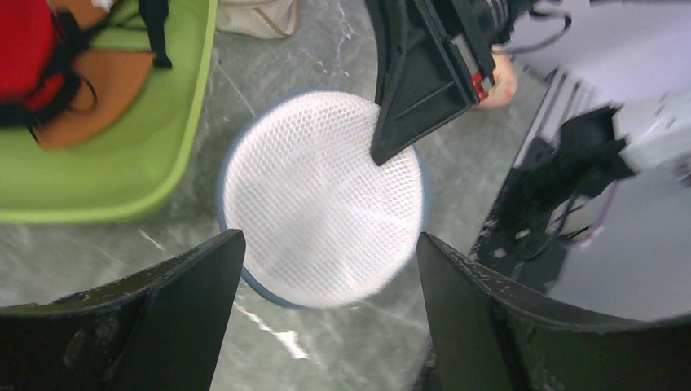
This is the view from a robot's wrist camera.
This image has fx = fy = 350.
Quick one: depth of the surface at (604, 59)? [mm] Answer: About 600 mm
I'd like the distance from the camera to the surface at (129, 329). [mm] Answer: About 70 mm
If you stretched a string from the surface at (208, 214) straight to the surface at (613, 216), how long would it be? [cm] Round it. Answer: About 59 cm
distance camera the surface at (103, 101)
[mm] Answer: About 355 mm
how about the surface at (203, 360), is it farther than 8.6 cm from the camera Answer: Yes
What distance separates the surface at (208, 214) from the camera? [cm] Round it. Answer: About 38 cm
